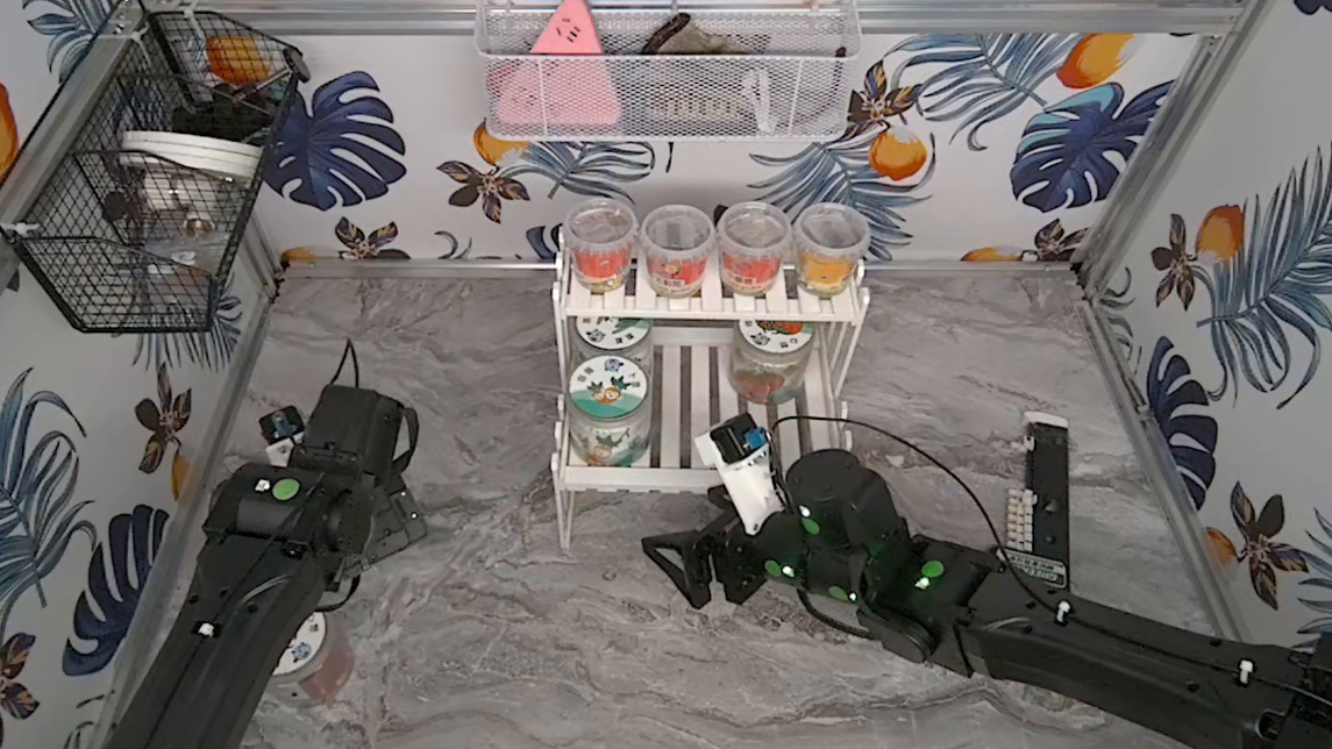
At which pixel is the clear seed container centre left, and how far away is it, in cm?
(677, 240), 79.2 cm
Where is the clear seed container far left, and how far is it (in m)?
(599, 234), 0.796 m
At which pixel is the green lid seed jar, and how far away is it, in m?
(596, 335), 0.880 m
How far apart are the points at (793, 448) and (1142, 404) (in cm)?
56.7
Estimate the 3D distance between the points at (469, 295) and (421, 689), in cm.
54.4
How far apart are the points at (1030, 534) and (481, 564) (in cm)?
60.9
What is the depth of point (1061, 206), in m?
1.213
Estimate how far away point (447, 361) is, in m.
1.141
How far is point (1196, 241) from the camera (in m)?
1.060
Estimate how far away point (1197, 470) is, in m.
1.058
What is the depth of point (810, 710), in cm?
86.2
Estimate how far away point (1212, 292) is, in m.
1.027
